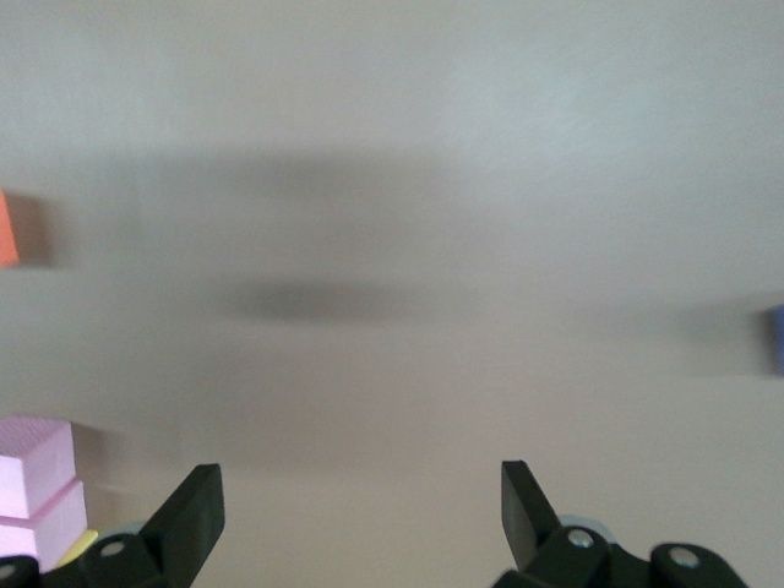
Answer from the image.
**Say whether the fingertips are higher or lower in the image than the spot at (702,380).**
lower

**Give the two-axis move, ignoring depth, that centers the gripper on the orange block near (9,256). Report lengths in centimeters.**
left 30.9, then up 6.6

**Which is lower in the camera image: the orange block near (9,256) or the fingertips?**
the fingertips

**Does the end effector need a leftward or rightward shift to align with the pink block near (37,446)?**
left

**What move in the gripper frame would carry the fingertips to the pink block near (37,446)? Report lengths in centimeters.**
left 30.5, then down 10.3, then forward 24.6

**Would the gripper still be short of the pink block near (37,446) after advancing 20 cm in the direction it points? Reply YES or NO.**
YES

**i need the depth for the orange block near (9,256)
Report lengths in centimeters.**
39.2

